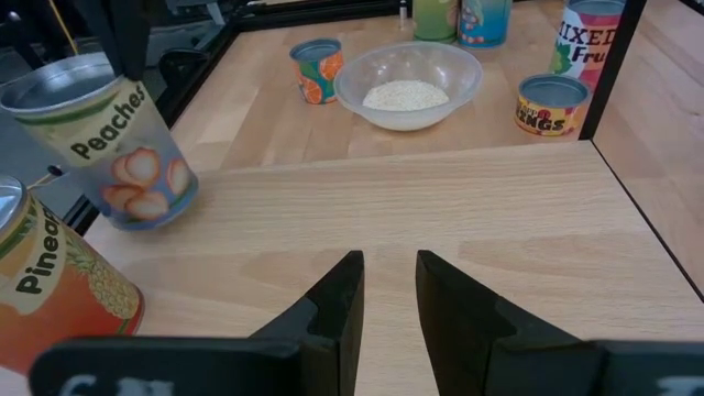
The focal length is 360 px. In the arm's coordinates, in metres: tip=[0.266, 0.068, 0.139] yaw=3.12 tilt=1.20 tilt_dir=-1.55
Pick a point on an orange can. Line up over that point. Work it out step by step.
Orange can: at (50, 288)
Spot straight below the gripper: (402, 387)
Error right in the picture ≈ -0.160 m
Error up in the picture ≈ 0.028 m
Picture right, in the arm's axes = (cos(yaw), sin(yaw)) = (cos(3.12), sin(3.12)) = (-1.000, 0.022)
Picture up, in the arm's axes = (-sin(yaw), cos(yaw)) = (-0.022, -1.000)
Move = error right × picture right + error up × picture up = -0.160 × (-1.000, 0.022) + 0.028 × (-0.022, -1.000) = (0.159, -0.032) m
Target = tip + move = (0.266, 0.068) + (0.159, -0.032) = (0.425, 0.036) m
Length of the move = √(0.159² + (-0.032)²) = 0.162 m
Lined up before moving (within 0.02 m)? 0.162 ≥ 0.02, so no
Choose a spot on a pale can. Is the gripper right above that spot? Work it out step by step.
Pale can: at (110, 143)
Spot straight below the gripper: (402, 387)
Error right in the picture ≈ -0.152 m
Error up in the picture ≈ 0.105 m
Picture right, in the arm's axes = (cos(yaw), sin(yaw)) = (cos(3.12), sin(3.12)) = (-1.000, 0.022)
Picture up, in the arm's axes = (-sin(yaw), cos(yaw)) = (-0.022, -1.000)
Move = error right × picture right + error up × picture up = -0.152 × (-1.000, 0.022) + 0.105 × (-0.022, -1.000) = (0.150, -0.108) m
Target = tip + move = (0.266, 0.068) + (0.150, -0.108) = (0.416, -0.040) m
Length of the move = √(0.150² + (-0.108)²) = 0.185 m
Lined up (within 0.02 m)? 0.185 ≥ 0.02, so no
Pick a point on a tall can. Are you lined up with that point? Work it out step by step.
Tall can: at (590, 40)
Spot straight below the gripper: (402, 387)
Error right in the picture ≈ 0.221 m
Error up in the picture ≈ 0.304 m
Picture right, in the arm's axes = (cos(yaw), sin(yaw)) = (cos(3.12), sin(3.12)) = (-1.000, 0.022)
Picture up, in the arm's axes = (-sin(yaw), cos(yaw)) = (-0.022, -1.000)
Move = error right × picture right + error up × picture up = 0.221 × (-1.000, 0.022) + 0.304 × (-0.022, -1.000) = (-0.228, -0.299) m
Target = tip + move = (0.266, 0.068) + (-0.228, -0.299) = (0.038, -0.231) m
Length of the move = √((-0.228)² + (-0.299)²) = 0.376 m
Lined up (within 0.02 m)? 0.376 ≥ 0.02, so no
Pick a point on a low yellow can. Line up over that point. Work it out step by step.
Low yellow can: at (552, 105)
Spot straight below the gripper: (402, 387)
Error right in the picture ≈ 0.169 m
Error up in the picture ≈ 0.246 m
Picture right, in the arm's axes = (cos(yaw), sin(yaw)) = (cos(3.12), sin(3.12)) = (-1.000, 0.022)
Picture up, in the arm's axes = (-sin(yaw), cos(yaw)) = (-0.022, -1.000)
Move = error right × picture right + error up × picture up = 0.169 × (-1.000, 0.022) + 0.246 × (-0.022, -1.000) = (-0.174, -0.242) m
Target = tip + move = (0.266, 0.068) + (-0.174, -0.242) = (0.092, -0.174) m
Length of the move = √((-0.174)² + (-0.242)²) = 0.298 m
Lined up before moving (within 0.02 m)? 0.298 ≥ 0.02, so no
